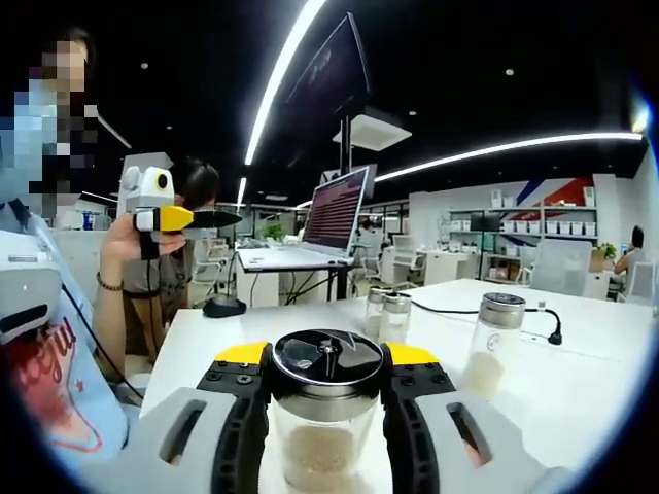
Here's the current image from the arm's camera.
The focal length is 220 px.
### Depth estimate for the spot at pixel x=359, y=345, please. A rough figure will do. Say it as you would aloud.
one hundred two millimetres

### In three-dimensional space, how far apart are the spot at pixel x=493, y=190 and the spot at pixel x=347, y=411? A rough figure will do. Say it as you would aloud.
five thousand six hundred thirty-one millimetres

### Find the real distance, not the image one, between the spot at pixel x=277, y=317 and the spot at pixel x=150, y=219. A rough figure will do. Say it as you would aloud.
three hundred nineteen millimetres

### Nearer to camera: the spot at pixel x=150, y=219, or the spot at pixel x=347, y=411?
the spot at pixel x=347, y=411

### From the camera's viewpoint, is the spot at pixel x=277, y=317 closer in than the spot at pixel x=349, y=205?
yes

